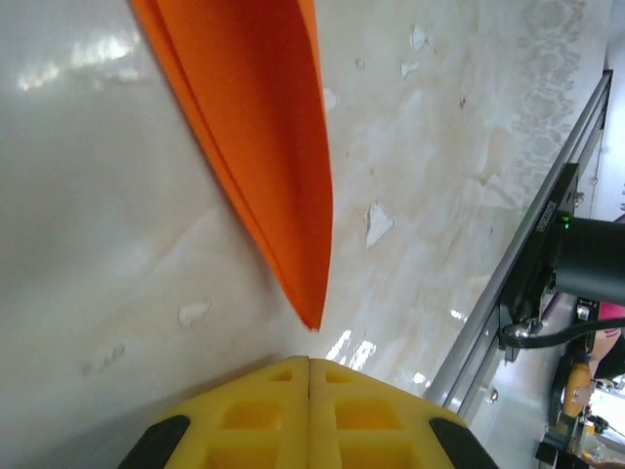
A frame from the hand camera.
Q: Does the spot at (248,425) appear deeper in the image than the spot at (404,56)? Return a boolean.
A: False
Q: Next: the spot at (142,403) or the spot at (459,243), which is closer to the camera?
A: That would be the spot at (142,403).
Q: From this vantage point, how far off is the spot at (251,195)?
A: 7.3 cm, roughly.
Q: the depth at the spot at (134,246)?
A: I'd estimate 6.1 cm.
Q: Tell me how far into the scene the spot at (167,276) sits, measured from the camera.
A: About 6.7 cm from the camera.
